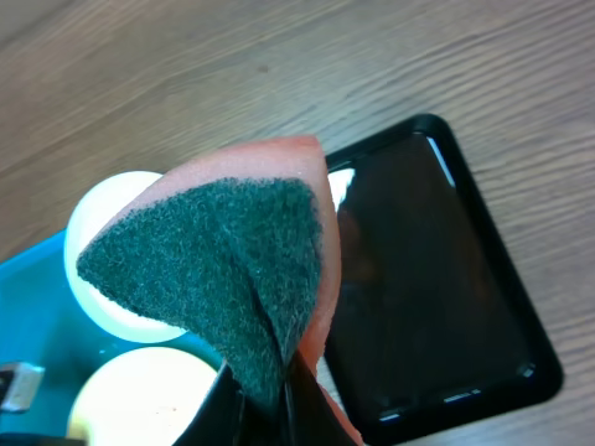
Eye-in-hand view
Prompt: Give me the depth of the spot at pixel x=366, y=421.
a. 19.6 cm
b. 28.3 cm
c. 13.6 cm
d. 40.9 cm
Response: d

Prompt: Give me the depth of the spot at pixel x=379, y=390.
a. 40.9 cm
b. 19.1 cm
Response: a

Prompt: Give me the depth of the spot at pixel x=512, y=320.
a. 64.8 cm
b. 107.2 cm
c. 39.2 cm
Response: c

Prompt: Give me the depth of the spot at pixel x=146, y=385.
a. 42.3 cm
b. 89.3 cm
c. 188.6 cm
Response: a

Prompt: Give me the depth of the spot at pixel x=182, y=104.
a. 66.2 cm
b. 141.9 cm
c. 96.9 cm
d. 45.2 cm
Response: d

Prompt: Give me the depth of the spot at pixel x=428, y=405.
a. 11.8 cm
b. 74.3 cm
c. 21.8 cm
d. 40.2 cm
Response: d

